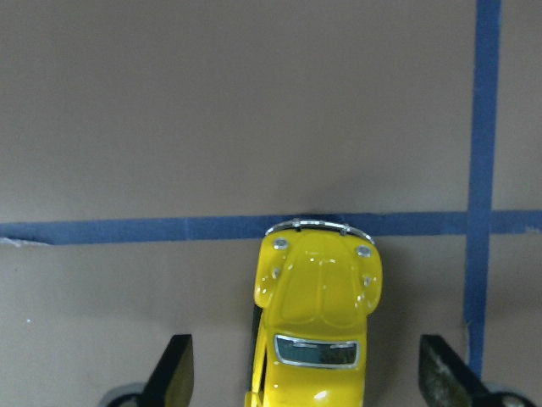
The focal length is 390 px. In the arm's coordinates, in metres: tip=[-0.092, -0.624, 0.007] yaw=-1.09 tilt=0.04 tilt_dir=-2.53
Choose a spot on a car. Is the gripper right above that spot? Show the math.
Car: pixel (318, 318)
Spot straight below the gripper: (303, 345)
Error right in the picture ≈ 0.003 m
Error up in the picture ≈ 0.023 m
Picture right, in the arm's axes = (cos(yaw), sin(yaw)) = (cos(-1.09), sin(-1.09)) = (0.462, -0.887)
Picture up, in the arm's axes = (-sin(yaw), cos(yaw)) = (0.887, 0.462)
Move = error right × picture right + error up × picture up = 0.003 × (0.462, -0.887) + 0.023 × (0.887, 0.462) = (0.022, 0.008) m
Goal = tip + move = (-0.092, -0.624) + (0.022, 0.008) = (-0.070, -0.616) m
Length of the move = √(0.022² + 0.008²) = 0.023 m
Lined up (within 0.02 m)? 0.023 ≥ 0.02, so no
